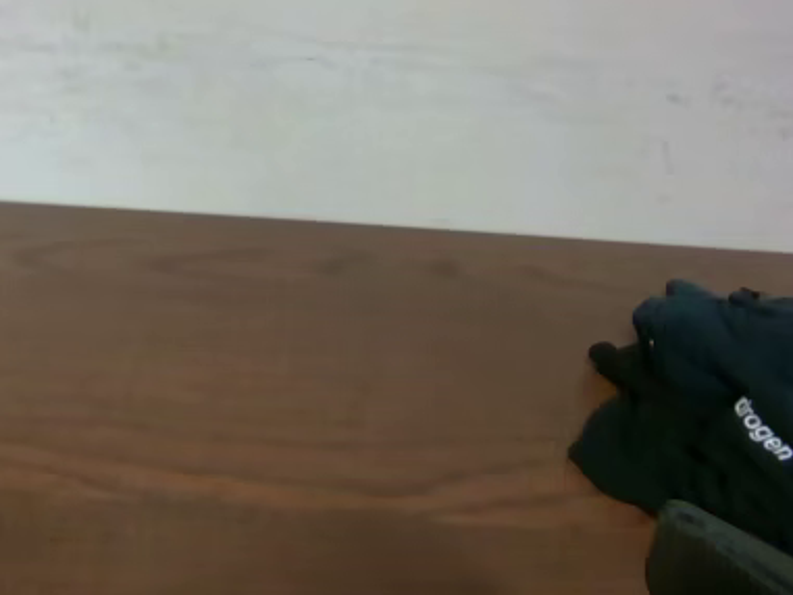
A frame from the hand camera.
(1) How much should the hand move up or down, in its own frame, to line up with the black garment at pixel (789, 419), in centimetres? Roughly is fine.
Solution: down by 11 centimetres
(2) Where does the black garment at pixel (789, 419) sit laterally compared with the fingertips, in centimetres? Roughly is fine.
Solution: right by 23 centimetres
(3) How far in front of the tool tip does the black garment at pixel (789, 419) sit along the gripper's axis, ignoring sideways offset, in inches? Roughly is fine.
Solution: 8 inches
